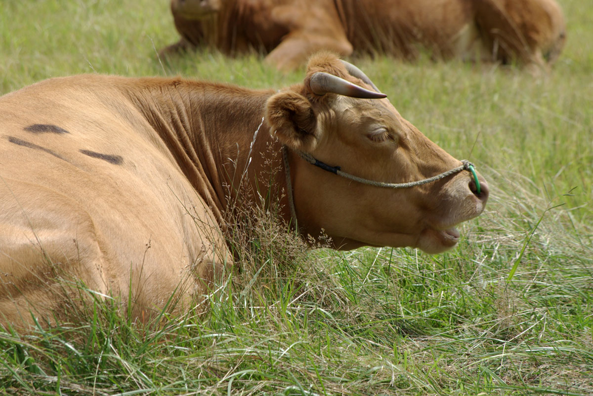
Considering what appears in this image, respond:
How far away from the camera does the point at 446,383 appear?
19.8 ft

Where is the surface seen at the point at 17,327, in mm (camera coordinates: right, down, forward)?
(-1140, 530, 5145)

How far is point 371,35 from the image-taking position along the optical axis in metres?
19.5

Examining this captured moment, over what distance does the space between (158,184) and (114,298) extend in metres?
1.55

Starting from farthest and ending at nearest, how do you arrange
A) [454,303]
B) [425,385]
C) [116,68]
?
[116,68] → [454,303] → [425,385]

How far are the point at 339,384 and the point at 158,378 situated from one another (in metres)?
0.80

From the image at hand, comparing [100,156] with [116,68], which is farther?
[116,68]

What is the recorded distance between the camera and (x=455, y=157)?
11.6 m

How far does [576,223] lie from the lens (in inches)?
391

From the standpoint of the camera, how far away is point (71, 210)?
5.54 metres

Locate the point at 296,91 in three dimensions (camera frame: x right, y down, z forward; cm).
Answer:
(0, -66, 782)

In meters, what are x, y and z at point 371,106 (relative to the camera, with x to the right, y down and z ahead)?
(0.45, -0.55, 7.60)

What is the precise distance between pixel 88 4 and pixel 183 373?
603 inches

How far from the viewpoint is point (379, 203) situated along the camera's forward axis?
767 centimetres

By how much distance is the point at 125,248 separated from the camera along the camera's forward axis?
582 cm

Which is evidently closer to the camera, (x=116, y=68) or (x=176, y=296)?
(x=176, y=296)

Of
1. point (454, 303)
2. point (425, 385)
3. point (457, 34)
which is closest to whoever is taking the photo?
point (425, 385)

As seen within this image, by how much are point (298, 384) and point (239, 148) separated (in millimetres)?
2895

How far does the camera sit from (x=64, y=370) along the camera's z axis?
16.8 feet

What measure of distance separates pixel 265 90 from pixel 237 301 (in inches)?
85.3

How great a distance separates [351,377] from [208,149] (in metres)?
2.76

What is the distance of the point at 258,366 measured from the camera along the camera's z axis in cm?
559

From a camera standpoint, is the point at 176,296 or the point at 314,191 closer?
the point at 176,296
